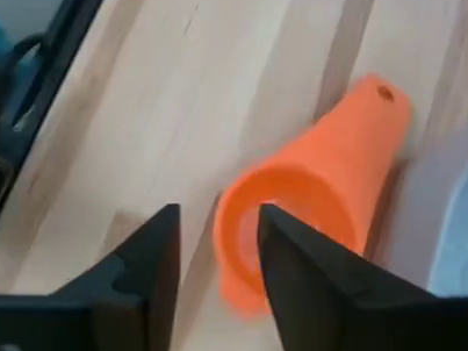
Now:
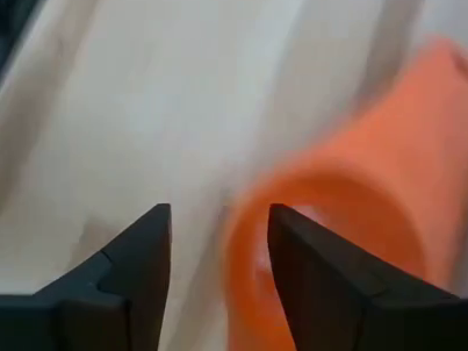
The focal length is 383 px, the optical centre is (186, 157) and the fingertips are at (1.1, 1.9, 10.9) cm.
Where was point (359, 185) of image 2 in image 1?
[308, 179]
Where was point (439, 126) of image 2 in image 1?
[364, 137]
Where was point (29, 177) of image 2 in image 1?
[72, 179]
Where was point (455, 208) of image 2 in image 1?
[376, 196]
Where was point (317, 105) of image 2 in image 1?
[282, 122]
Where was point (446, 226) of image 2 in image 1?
[369, 209]
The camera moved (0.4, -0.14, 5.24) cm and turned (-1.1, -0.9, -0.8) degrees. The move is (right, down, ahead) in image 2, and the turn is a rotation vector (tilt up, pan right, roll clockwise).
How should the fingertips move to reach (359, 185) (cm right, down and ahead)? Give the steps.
Same point in image 1: (308, 179)
Lens distortion: small
Without the rotation = (308, 179) rotated by (1.1, 0.9, 0.8) degrees = (314, 173)
Parallax in x = 314 − 359 = -45 px
Pixels from centre = 314 − 186 = 128 px
Depth = (focal length × move right − pixels from centre × move ahead) ÷ parallax = (383 × 0.4 − 128 × 5.24) ÷ (-45) = (153.2 − 670.72) ÷ (-45) = -517.52 ÷ (-45) = 11.5 cm
Right of the camera = (x − centre x) × depth ÷ focal length = (359 − 186) × 11.5 ÷ 383 = 5.2 cm
Down from the camera = (y − centre y) × depth ÷ focal length = (185 − 157) × 11.5 ÷ 383 = 0.8 cm
From the fingertips = (right, down, depth) − fingertips = (5.2, 0.8, 11.5) − (1.1, 1.9, 10.9) = (4.1, -1.1, 0.6) cm
If I closed now, would that point be between the fingertips? maybe
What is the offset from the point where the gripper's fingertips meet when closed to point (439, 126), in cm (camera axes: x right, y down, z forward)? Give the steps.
Same point in image 1: (364, 137)
Lens distortion: small
Without the rotation = (364, 137) rotated by (1.1, 0.9, 0.8) degrees = (372, 132)
Parallax in x = 372 − 439 = -67 px
Pixels from centre = 372 − 186 = 186 px
Depth = (focal length × move right − pixels from centre × move ahead) ÷ parallax = (383 × 0.4 − 186 × 5.24) ÷ (-67) = (153.2 − 974.64) ÷ (-67) = -821.44 ÷ (-67) = 12.3 cm
Right of the camera = (x − centre x) × depth ÷ focal length = (439 − 186) × 12.3 ÷ 383 = 8.1 cm
Down from the camera = (y − centre y) × depth ÷ focal length = (126 − 157) × 12.3 ÷ 383 = -1.0 cm
From the fingertips = (right, down, depth) − fingertips = (8.1, -1.0, 12.3) − (1.1, 1.9, 10.9) = (7.0, -2.9, 1.4) cm
If I closed now, would that point be between the fingertips? no
